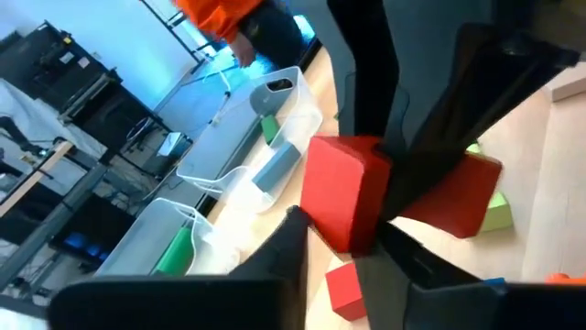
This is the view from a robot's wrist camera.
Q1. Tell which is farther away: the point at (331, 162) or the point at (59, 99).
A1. That would be the point at (59, 99).

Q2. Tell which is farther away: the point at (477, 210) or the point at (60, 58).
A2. That would be the point at (60, 58).

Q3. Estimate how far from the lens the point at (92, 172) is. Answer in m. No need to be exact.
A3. Roughly 2.7 metres.

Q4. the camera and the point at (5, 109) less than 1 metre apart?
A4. nope

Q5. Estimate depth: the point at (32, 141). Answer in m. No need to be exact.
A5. Looks like 2.5 metres.

